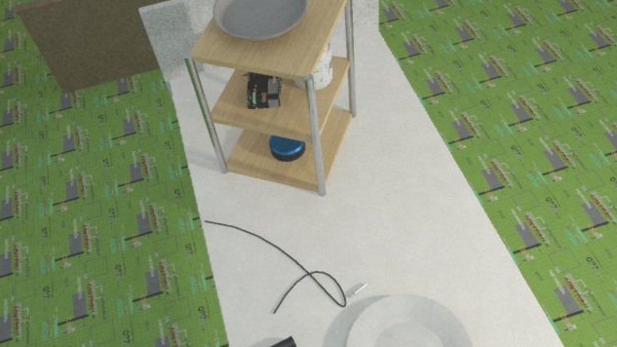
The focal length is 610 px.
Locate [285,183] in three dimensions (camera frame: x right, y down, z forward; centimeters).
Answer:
(-5.4, 2.3, 142.3)

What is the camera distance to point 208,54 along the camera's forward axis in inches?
45.96

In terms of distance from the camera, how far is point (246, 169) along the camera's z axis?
144.7cm

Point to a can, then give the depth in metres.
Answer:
(286, 148), 1.428 metres

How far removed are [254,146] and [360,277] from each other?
16.68 inches

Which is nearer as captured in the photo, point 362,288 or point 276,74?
point 276,74

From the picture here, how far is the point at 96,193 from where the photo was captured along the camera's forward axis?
2.399m

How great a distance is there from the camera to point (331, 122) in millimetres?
1511

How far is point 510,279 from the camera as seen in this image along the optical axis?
1.240m

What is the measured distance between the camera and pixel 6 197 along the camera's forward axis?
242.6 centimetres

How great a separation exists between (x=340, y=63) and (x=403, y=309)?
55.1 centimetres

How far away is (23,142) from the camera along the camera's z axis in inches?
102.12

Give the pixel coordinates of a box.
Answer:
(263, 91)

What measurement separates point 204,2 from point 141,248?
3.475 feet

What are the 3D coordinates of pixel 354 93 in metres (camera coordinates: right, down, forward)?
(0.110, -0.193, 1.463)

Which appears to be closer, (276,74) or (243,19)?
(276,74)

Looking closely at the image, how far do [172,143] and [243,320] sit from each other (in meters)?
1.415

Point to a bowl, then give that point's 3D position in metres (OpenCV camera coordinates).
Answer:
(260, 8), at (-0.096, -0.334, 1.230)

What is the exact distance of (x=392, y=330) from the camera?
119.4 cm

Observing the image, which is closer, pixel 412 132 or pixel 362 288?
pixel 362 288
